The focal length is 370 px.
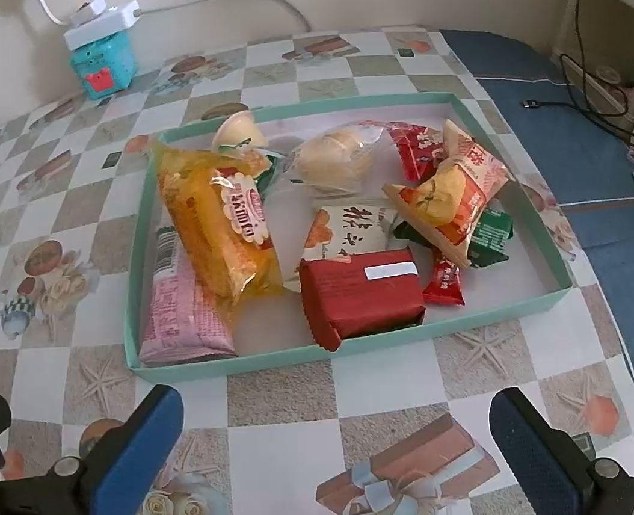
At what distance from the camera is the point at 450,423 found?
19.3 centimetres

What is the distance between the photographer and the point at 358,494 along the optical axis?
17.2 centimetres

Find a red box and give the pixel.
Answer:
(363, 292)

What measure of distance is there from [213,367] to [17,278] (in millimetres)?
253

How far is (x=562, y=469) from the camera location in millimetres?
57

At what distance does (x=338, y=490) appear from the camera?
175 mm

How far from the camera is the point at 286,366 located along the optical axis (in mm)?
220

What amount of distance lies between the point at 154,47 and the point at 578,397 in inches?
26.40

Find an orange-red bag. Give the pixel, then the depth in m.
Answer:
[453, 193], 0.205 m

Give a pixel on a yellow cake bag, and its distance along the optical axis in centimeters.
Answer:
[222, 223], 19.4 centimeters

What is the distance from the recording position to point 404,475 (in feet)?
0.578

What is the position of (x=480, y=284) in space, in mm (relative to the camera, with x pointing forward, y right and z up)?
(241, 114, -18)

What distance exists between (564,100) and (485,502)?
0.484 m

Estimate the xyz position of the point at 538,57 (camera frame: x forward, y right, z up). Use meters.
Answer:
(0.461, 0.355, 0.335)

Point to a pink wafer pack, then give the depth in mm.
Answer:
[183,313], 206 mm

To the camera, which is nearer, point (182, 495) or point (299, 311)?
point (182, 495)

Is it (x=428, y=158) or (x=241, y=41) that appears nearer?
(x=428, y=158)

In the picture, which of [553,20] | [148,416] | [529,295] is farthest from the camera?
[553,20]

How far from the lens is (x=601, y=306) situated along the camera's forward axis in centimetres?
22.5

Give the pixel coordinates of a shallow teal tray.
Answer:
(526,304)

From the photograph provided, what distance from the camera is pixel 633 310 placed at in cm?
22.0

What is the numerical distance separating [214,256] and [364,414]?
0.408 feet

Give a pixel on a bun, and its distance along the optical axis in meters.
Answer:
(336, 160), 0.256 meters
